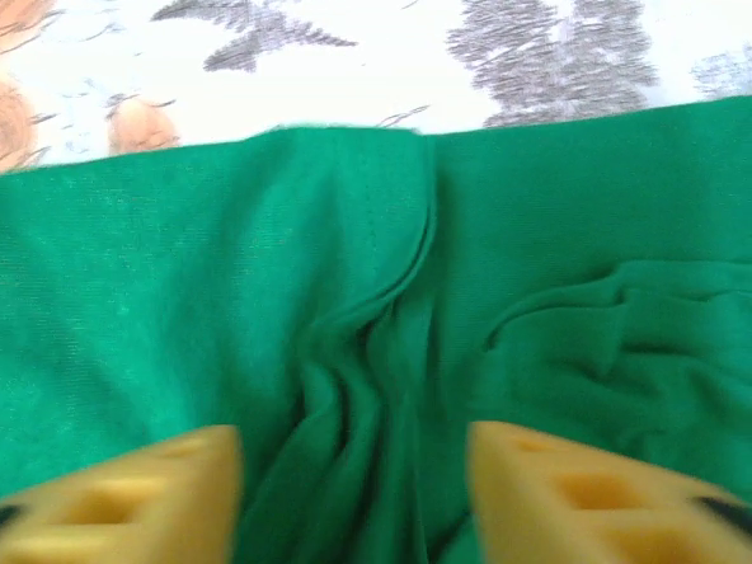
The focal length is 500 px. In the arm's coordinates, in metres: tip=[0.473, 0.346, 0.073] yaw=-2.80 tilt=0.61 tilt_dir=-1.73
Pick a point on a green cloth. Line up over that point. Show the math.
Green cloth: at (347, 294)
Spot straight below the gripper: (311, 412)
Offset right in the picture ≈ 0.009 m
Offset up in the picture ≈ 0.030 m
Picture right, in the arm's axes = (cos(yaw), sin(yaw)) = (cos(-2.80), sin(-2.80)) = (-0.942, -0.335)
Picture up, in the arm's axes = (-sin(yaw), cos(yaw)) = (0.335, -0.942)
Move = offset right × picture right + offset up × picture up = 0.009 × (-0.942, -0.335) + 0.030 × (0.335, -0.942) = (0.002, -0.031) m
New position = tip + move = (0.473, 0.346) + (0.002, -0.031) = (0.475, 0.315) m
Distance to move = √(0.002² + (-0.031)²) = 0.031 m
Lined up before the move (within 0.02 m)? 0.031 ≥ 0.02, so no
